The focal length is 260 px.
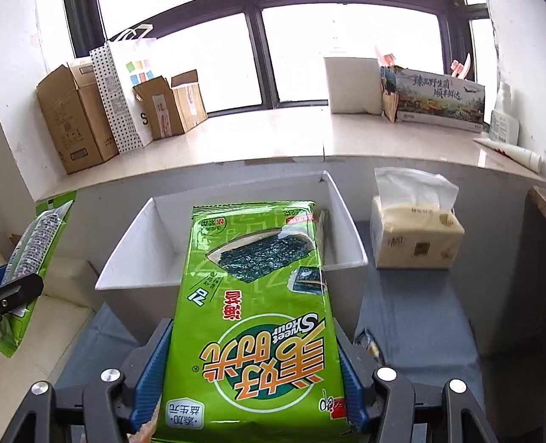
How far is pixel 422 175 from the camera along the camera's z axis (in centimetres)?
32.1

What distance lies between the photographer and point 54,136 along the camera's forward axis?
656 mm

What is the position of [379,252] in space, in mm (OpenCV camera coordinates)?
(154, 40, 353)

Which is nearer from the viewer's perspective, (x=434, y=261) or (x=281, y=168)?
(x=434, y=261)

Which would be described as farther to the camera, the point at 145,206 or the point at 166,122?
the point at 166,122

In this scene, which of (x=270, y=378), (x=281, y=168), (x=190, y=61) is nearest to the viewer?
(x=270, y=378)

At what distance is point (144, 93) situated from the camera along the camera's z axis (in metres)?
0.690

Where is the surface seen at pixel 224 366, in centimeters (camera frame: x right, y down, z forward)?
(-1.7, 5.2, 8.2)

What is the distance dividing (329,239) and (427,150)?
0.272 meters

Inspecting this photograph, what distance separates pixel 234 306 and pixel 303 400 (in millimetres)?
48

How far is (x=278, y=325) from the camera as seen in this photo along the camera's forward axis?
0.095 meters

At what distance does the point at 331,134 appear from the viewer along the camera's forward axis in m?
0.531

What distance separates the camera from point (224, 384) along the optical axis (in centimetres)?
7.6

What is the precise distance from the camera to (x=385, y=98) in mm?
619

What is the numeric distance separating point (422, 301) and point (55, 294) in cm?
116.8

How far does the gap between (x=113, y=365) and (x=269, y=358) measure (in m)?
0.316

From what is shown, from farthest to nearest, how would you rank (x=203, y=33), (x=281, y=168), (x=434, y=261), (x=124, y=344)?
(x=203, y=33)
(x=281, y=168)
(x=434, y=261)
(x=124, y=344)

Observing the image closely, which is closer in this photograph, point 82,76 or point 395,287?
point 395,287

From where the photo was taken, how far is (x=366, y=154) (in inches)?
16.44

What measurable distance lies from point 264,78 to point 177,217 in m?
0.689

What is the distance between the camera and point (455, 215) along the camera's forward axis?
0.425 m

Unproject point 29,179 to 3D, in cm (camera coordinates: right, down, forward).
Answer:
(-80.5, -18.3, 58.7)

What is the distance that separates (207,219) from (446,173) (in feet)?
1.432
